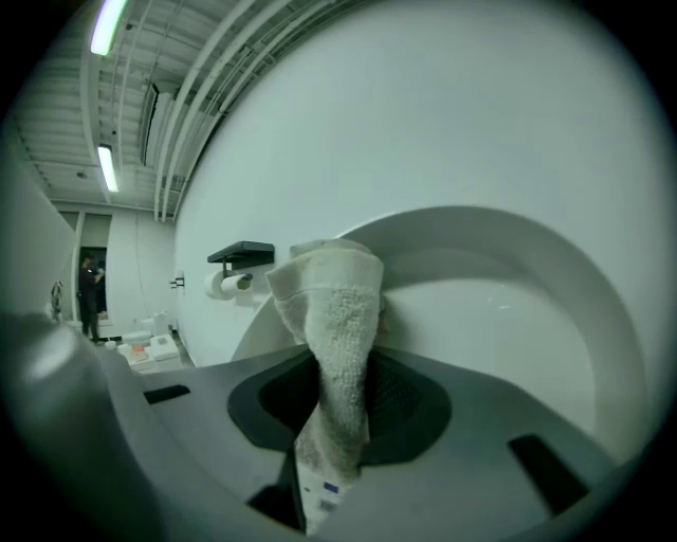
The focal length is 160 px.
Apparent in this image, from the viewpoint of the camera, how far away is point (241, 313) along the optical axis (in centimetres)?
37.6

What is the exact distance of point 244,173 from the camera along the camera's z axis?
0.516m

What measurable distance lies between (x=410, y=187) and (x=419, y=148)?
73 mm

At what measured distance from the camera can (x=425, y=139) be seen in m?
0.197

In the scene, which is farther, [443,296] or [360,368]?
[443,296]

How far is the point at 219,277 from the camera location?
1.258ft

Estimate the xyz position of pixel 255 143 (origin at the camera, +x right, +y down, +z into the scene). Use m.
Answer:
(-0.344, -0.507, 0.501)

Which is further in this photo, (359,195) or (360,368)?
(359,195)

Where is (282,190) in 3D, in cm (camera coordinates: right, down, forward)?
(-15.1, -20.6, 37.8)

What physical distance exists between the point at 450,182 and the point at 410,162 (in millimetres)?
70

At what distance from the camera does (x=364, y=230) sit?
93 millimetres

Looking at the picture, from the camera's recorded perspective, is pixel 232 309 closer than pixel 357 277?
No

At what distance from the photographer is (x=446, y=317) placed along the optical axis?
91 millimetres

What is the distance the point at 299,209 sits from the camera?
34.0cm

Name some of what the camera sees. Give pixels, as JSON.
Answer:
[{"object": "cloth", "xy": [339, 319]}, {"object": "lid", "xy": [508, 297]}]

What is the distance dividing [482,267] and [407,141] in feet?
0.829

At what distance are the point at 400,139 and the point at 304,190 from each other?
22.2cm

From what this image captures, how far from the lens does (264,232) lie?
41.3 centimetres
